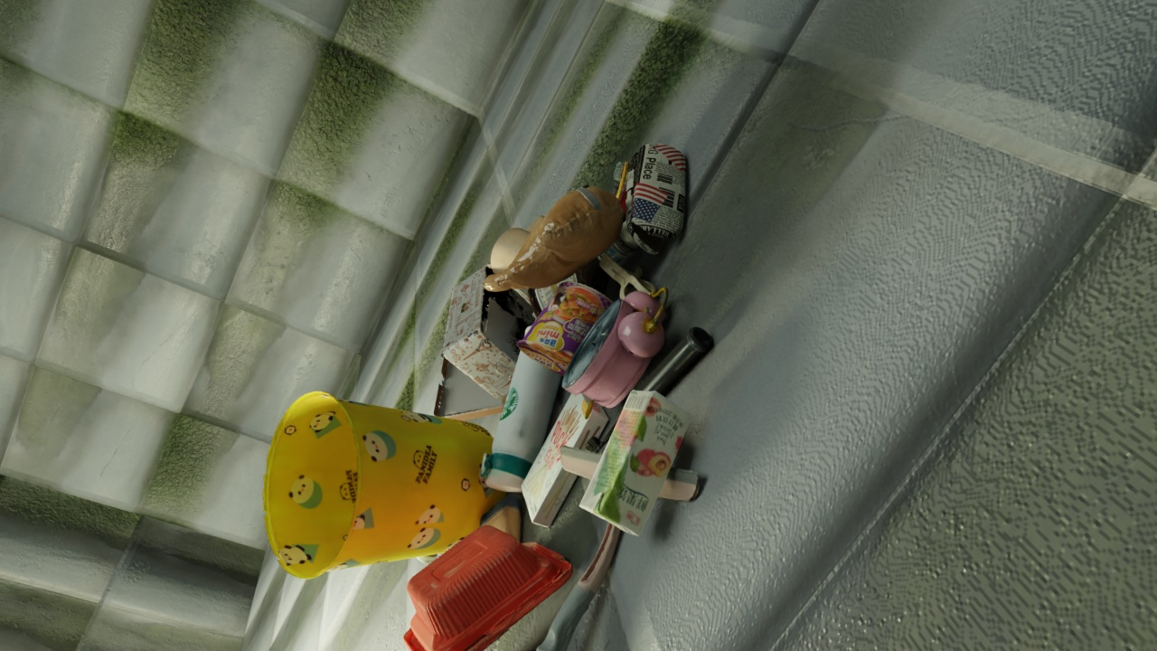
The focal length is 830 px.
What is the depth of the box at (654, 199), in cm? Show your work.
Edges: (661, 144), (651, 254)
Actual span parallel to the image plane ≈ 13.5 cm
Span in pixels = √((661 − 651)² + (254 − 144)²) = 110 px
Depth = focal length × actual span / span in pixels = 830 × 13.5 / 110 = 101.9 cm
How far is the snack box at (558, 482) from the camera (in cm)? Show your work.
Edges: (594, 403), (531, 522)
Actual span parallel to the image plane ≈ 16.3 cm
Span in pixels = √((594 − 531)² + (522 − 403)²) = 135 px
Depth = focal length × actual span / span in pixels = 830 × 16.3 / 135 = 100.2 cm
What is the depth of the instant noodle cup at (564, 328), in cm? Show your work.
Edges: (588, 286), (537, 362)
Actual span parallel to the image plane ≈ 11.4 cm
Span in pixels = √((588 − 537)² + (362 − 286)²) = 92 px
Depth = focal length × actual span / span in pixels = 830 × 11.4 / 92 = 102.8 cm
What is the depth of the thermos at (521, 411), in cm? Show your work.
Edges: (541, 363), (501, 490)
Actual span parallel to the image plane ≈ 17.8 cm
Span in pixels = √((541 − 501)² + (490 − 363)²) = 133 px
Depth = focal length × actual span / span in pixels = 830 × 17.8 / 133 = 111.1 cm
